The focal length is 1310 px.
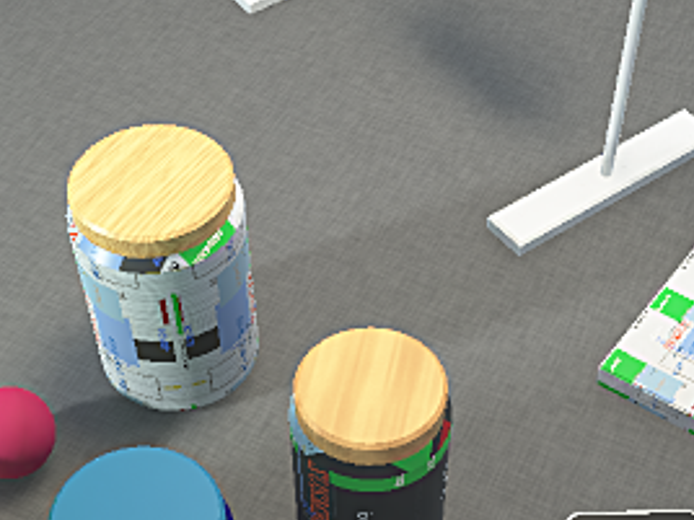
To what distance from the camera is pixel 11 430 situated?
645 mm

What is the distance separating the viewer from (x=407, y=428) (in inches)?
21.10

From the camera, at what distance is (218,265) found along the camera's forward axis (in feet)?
2.085

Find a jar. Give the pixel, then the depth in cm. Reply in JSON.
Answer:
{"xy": [164, 265], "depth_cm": 61.9}

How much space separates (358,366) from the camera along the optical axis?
559mm
